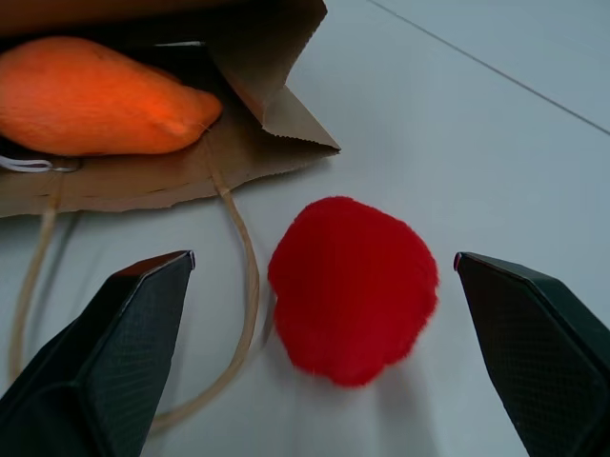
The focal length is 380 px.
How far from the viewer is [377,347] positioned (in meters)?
0.109

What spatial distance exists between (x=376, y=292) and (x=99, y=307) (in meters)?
0.073

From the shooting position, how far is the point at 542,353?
0.067 m

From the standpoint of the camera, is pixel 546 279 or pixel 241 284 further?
pixel 241 284

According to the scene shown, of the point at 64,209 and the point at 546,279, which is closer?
the point at 546,279

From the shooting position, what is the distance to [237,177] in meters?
0.176

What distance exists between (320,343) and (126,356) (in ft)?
0.190

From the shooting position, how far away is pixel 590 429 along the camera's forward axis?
0.190 ft

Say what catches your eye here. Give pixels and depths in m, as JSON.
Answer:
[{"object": "red plush toy", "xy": [355, 287], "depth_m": 0.109}]

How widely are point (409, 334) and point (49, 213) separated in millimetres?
153

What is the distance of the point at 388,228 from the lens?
12.1cm

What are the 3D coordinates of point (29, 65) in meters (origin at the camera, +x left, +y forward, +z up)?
(0.107, 0.147, 0.065)

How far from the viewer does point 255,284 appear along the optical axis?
14.4 cm

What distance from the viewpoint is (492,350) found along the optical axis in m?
0.084

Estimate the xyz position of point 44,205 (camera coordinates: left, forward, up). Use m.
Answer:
(0.108, 0.157, 0.010)

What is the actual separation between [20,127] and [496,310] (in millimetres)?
179

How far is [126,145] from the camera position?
0.165 m
